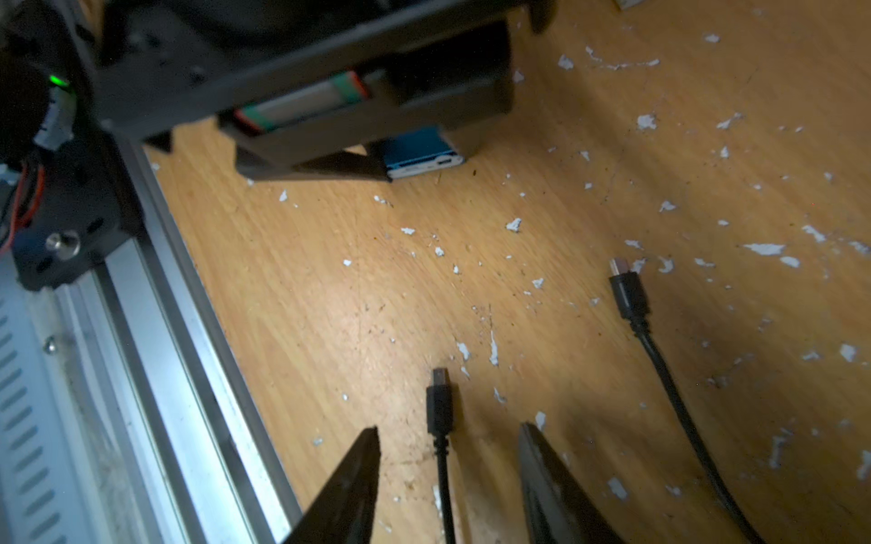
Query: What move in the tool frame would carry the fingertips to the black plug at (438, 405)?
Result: 2 millimetres to the left, then 21 millimetres down, then 31 millimetres forward
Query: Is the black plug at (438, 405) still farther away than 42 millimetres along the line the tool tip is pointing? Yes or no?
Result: no
